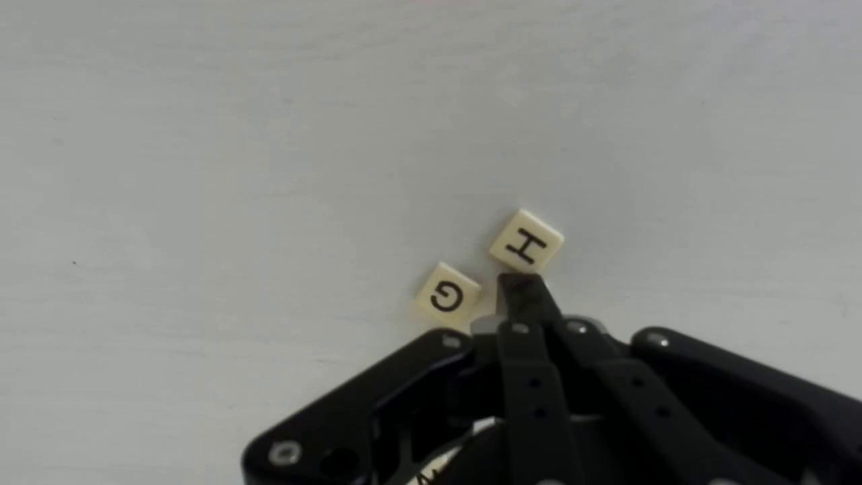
(1) More than 3 centimetres wide: is that true of the block located at (528, 243)?
Solution: No
(2) Tell me how far into the scene the block located at (528, 243) sits, measured from the camera. A rough figure will do. Say it as you would aloud.
Solution: Seventeen centimetres
